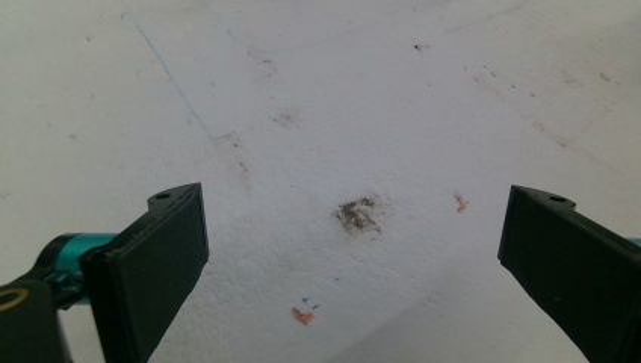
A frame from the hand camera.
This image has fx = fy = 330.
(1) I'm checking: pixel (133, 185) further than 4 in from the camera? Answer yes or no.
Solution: Yes
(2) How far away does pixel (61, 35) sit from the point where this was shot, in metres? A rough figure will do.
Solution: I'd estimate 0.22 m.
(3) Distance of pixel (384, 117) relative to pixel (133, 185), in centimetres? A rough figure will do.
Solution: Roughly 15 cm.
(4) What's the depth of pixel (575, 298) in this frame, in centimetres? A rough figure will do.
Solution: It's about 7 cm away.
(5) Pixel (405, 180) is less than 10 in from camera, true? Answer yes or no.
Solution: Yes
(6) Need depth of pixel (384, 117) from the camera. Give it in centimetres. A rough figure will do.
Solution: I'd estimate 21 cm.
